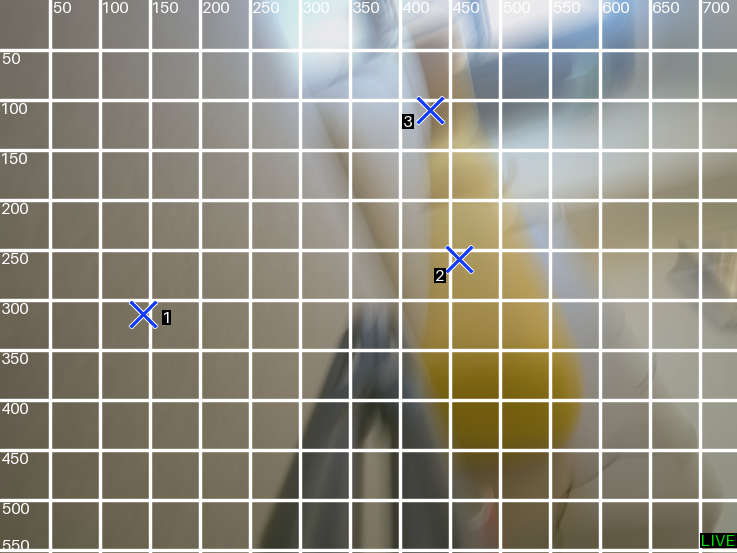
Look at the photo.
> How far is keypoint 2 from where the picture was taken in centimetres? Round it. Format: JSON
{"answer_cm": 118}
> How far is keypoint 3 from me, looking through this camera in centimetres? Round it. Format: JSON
{"answer_cm": 242}
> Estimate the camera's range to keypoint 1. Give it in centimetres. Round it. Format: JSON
{"answer_cm": 16}
